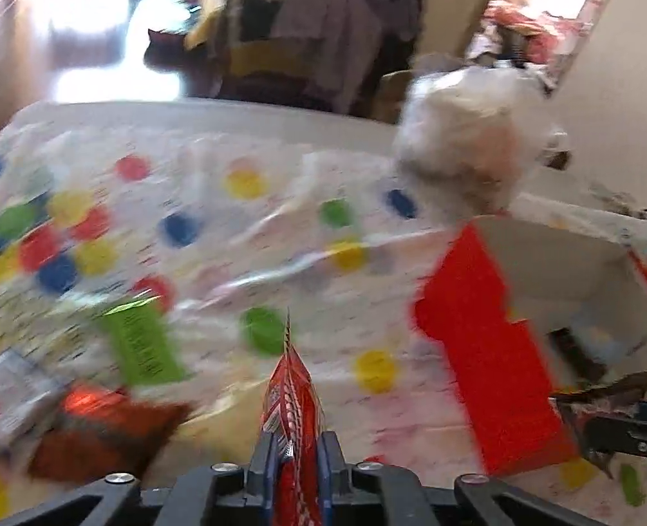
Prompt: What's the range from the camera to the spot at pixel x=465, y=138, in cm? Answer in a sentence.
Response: The range from the camera to the spot at pixel x=465, y=138 is 57 centimeters.

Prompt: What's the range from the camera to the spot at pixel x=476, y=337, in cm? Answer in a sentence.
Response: The range from the camera to the spot at pixel x=476, y=337 is 41 centimeters.

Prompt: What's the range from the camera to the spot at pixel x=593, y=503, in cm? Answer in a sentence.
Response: The range from the camera to the spot at pixel x=593, y=503 is 38 centimeters.

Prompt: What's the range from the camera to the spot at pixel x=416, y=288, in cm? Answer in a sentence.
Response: The range from the camera to the spot at pixel x=416, y=288 is 51 centimeters.

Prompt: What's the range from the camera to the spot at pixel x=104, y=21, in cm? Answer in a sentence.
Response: The range from the camera to the spot at pixel x=104, y=21 is 271 centimeters.

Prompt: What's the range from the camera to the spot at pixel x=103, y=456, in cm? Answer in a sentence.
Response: The range from the camera to the spot at pixel x=103, y=456 is 25 centimeters.

